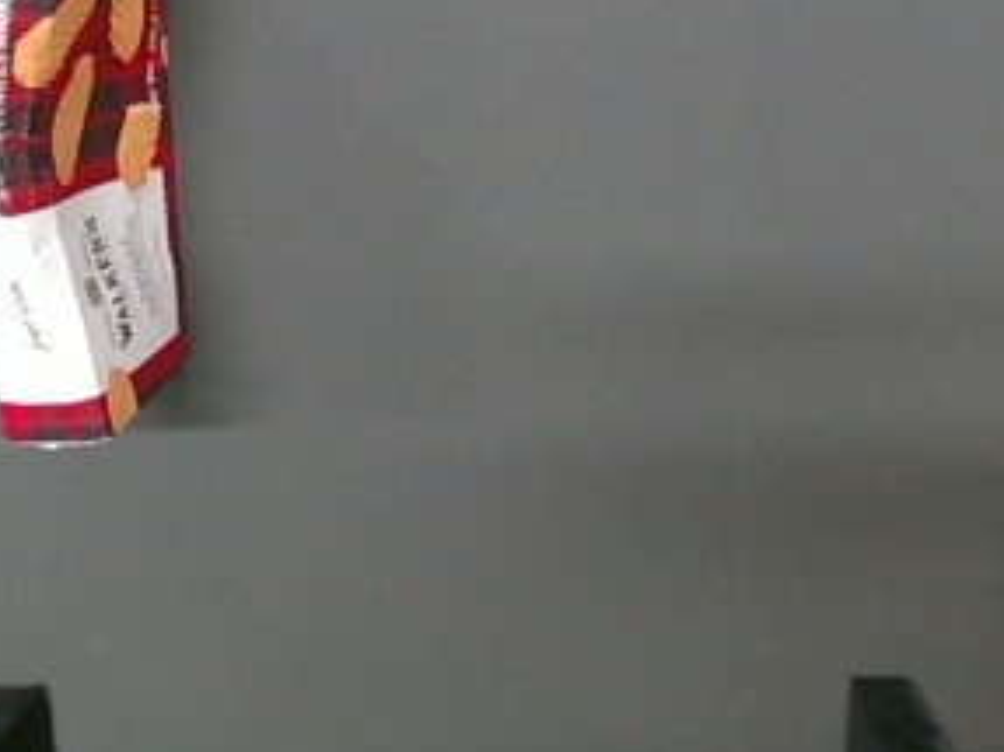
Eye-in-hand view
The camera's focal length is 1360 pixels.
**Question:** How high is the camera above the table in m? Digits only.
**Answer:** 0.576

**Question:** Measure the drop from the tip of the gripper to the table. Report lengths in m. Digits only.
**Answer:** 0.429

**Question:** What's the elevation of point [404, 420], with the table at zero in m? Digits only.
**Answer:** 0.000

